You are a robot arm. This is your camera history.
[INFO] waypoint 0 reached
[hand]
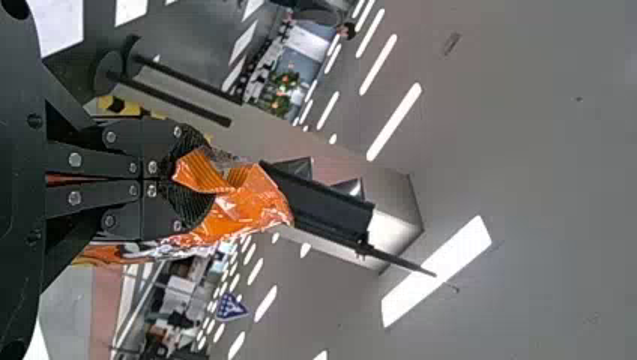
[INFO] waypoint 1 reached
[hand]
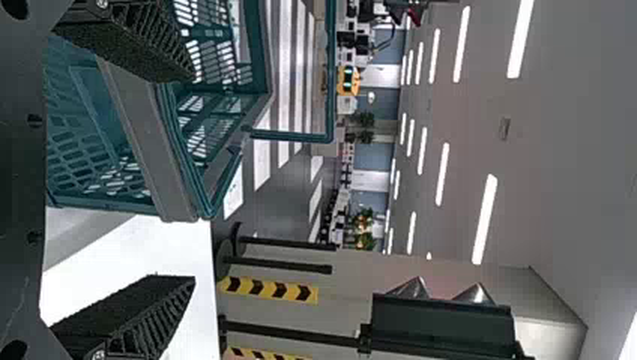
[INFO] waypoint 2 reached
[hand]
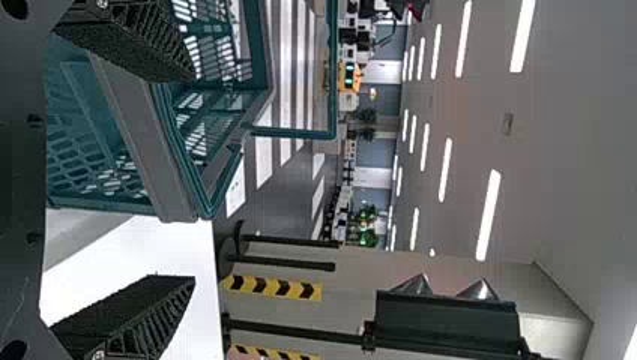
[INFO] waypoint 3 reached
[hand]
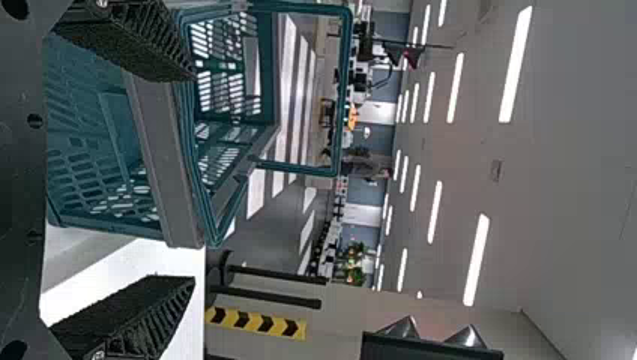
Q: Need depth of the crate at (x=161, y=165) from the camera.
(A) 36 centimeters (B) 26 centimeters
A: (B)
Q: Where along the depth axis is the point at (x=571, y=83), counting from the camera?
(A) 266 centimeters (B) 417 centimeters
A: (A)
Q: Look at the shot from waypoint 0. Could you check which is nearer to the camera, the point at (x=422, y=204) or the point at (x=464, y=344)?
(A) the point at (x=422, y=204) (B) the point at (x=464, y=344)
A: (B)
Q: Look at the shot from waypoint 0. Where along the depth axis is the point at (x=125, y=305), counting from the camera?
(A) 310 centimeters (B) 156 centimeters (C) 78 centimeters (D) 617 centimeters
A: (D)
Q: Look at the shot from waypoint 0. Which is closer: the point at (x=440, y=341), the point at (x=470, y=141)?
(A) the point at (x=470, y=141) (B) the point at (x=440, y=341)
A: (B)
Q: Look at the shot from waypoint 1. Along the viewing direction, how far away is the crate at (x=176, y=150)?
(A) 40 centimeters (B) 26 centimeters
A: (B)
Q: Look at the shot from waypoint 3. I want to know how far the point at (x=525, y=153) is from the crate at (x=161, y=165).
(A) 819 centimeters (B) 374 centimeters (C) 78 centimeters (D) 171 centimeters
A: (B)
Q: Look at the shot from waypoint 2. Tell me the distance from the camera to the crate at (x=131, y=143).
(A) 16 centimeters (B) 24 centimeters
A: (B)
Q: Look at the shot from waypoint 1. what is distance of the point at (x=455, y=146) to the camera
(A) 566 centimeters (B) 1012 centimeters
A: (A)
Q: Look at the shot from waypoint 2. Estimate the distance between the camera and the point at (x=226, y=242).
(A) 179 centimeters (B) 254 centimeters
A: (B)
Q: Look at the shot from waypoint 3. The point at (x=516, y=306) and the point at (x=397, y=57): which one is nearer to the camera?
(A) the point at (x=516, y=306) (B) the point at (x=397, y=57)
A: (A)
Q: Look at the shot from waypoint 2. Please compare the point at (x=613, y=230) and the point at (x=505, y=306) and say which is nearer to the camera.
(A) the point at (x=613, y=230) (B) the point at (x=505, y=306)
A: (B)
